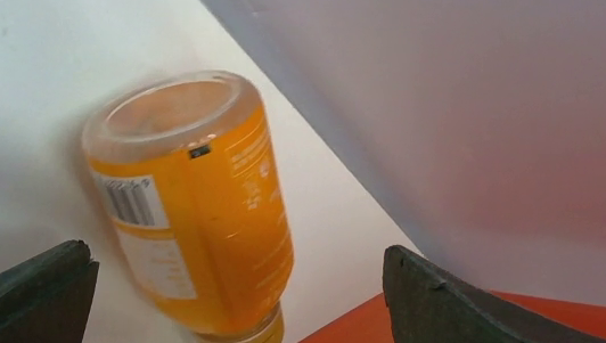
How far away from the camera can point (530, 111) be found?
22.3 centimetres

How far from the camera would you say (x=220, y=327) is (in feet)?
0.571

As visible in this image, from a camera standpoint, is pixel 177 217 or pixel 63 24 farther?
pixel 63 24

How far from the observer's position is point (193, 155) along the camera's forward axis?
5.51 inches

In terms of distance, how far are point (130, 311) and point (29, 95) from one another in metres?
0.093

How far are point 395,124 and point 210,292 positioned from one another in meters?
0.149

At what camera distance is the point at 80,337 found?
130 mm

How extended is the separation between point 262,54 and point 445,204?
0.524 feet

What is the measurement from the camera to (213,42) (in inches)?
8.71

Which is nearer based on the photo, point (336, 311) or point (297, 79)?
point (297, 79)

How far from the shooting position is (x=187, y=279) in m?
0.159

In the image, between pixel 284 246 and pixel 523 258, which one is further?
pixel 523 258

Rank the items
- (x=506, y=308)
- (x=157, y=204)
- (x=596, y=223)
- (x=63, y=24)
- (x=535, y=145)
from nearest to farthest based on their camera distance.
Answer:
(x=506, y=308)
(x=157, y=204)
(x=63, y=24)
(x=535, y=145)
(x=596, y=223)

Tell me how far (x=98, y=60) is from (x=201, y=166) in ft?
0.234

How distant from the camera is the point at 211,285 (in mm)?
161

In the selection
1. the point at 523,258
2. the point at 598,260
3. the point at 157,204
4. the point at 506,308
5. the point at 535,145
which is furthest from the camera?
the point at 523,258

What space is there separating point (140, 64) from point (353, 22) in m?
0.090

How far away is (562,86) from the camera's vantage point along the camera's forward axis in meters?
0.205

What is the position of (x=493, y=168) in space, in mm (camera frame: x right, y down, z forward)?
(100, -1, 271)

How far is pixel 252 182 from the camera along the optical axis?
154mm

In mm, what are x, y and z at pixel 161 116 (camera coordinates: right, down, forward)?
(-46, -17, 155)

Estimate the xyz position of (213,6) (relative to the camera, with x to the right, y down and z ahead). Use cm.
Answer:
(-4.0, -7.4, 22.1)
